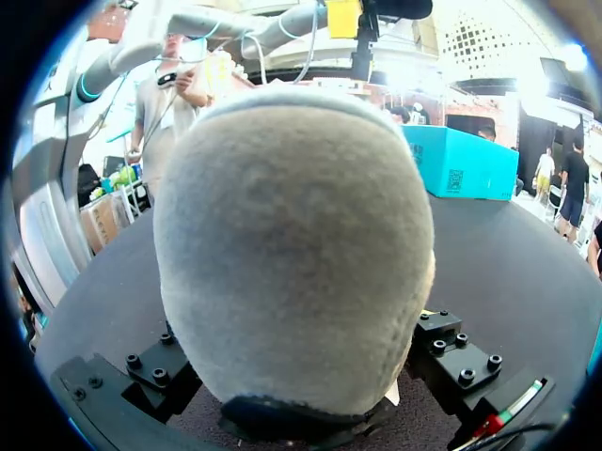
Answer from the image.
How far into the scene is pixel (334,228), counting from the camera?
Approx. 39 mm
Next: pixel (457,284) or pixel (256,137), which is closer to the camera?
Pixel (256,137)
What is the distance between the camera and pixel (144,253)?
Approx. 196 mm
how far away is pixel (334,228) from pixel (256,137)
Approx. 25 mm
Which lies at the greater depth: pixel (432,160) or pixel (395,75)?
Pixel (395,75)
